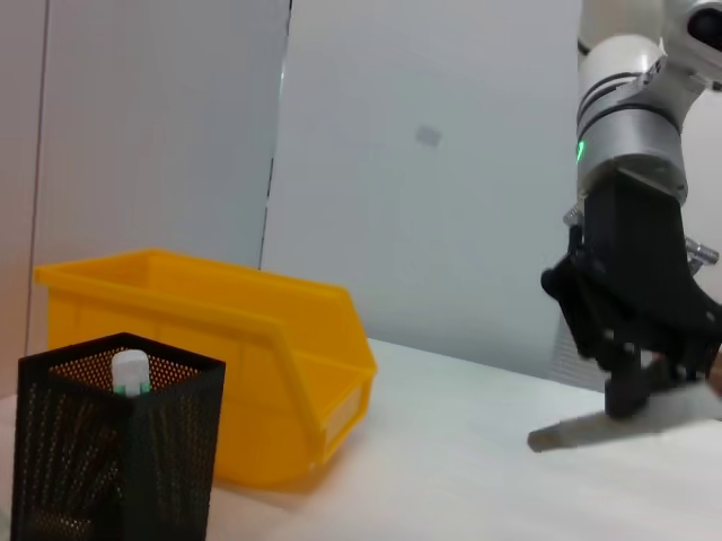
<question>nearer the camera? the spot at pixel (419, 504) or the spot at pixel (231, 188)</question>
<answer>The spot at pixel (419, 504)</answer>
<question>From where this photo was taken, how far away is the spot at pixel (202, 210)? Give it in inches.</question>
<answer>30.3in</answer>
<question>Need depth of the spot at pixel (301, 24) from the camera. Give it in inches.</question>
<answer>34.5in</answer>
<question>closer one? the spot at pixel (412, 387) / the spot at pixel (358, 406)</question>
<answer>The spot at pixel (358, 406)</answer>
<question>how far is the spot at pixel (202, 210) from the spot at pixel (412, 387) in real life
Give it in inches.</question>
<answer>11.9in</answer>
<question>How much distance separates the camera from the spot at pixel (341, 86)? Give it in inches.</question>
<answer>34.7in</answer>
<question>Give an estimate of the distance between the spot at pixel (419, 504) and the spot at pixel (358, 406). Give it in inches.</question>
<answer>3.5in</answer>
